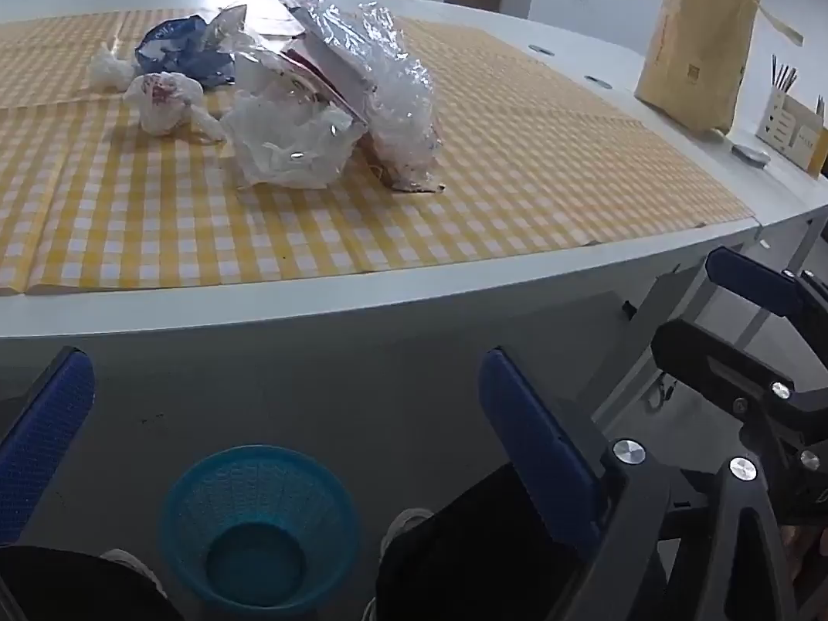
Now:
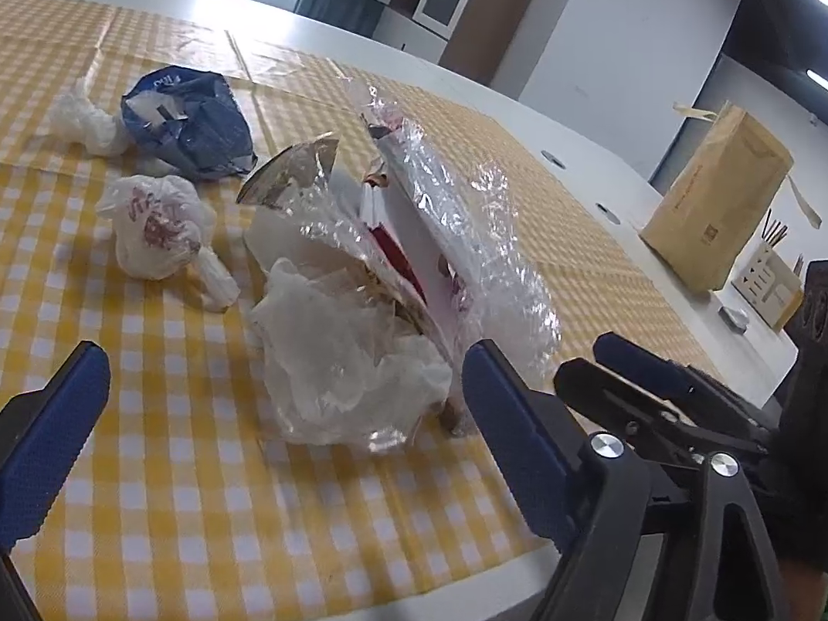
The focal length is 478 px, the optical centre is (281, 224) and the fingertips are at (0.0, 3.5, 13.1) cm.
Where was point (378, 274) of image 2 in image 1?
[295, 77]
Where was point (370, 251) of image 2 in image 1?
[285, 64]
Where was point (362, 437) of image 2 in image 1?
[306, 178]
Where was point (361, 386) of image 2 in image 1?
[296, 142]
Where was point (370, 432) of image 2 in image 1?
[309, 173]
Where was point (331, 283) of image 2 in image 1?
[270, 93]
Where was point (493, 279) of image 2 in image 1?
[390, 76]
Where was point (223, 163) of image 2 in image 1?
[213, 72]
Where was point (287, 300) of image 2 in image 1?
[245, 110]
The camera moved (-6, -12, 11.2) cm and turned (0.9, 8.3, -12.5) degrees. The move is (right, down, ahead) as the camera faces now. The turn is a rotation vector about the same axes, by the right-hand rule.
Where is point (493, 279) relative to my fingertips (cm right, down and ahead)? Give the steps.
Match in image 1: (390, 76)
Lens distortion: too large to triangulate
Depth: about 21.3 cm
Right of the camera: about 10.2 cm
Down from the camera: about 2.7 cm
Offset = (right, down, depth) - fingertips = (10.2, 2.7, 21.3) - (0.0, 3.5, 13.1) = (10.2, -0.8, 8.2) cm
Between the fingers? no
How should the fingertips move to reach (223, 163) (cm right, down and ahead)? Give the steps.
Match in image 1: (213, 72)
Lens distortion: too large to triangulate
Depth: about 33.8 cm
Right of the camera = (x - centre x) * depth / focal length = (223 - 281) * 33.8 / 478 = -4.1 cm
Down from the camera = (y - centre y) * depth / focal length = (163 - 224) * 33.8 / 478 = -4.3 cm
Offset = (right, down, depth) - fingertips = (-4.1, -4.3, 33.8) - (0.0, 3.5, 13.1) = (-4.1, -7.8, 20.7) cm
Between the fingers? no
